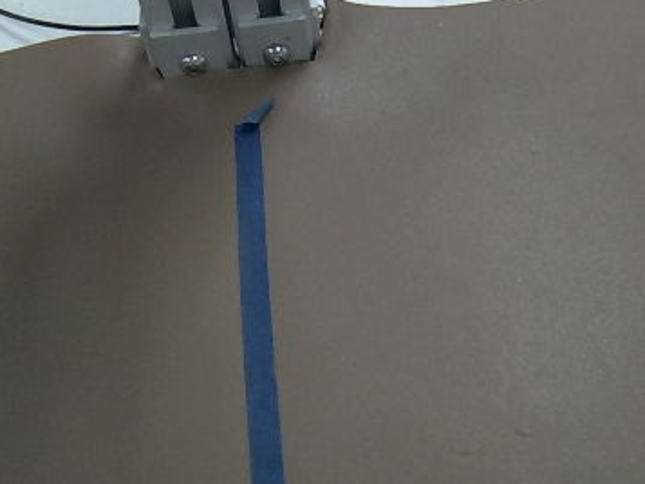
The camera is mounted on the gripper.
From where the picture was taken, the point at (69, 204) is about 0.315 metres away.
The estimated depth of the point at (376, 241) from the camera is 0.295 metres.
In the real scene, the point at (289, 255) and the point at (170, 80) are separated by 0.100 metres, point to point.
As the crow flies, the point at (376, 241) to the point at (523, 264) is 0.052 metres.
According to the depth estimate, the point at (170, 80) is 0.346 metres from the camera.
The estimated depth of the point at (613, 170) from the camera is 0.306 metres.
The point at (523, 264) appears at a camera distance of 0.285 metres.
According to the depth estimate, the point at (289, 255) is 0.295 metres from the camera.
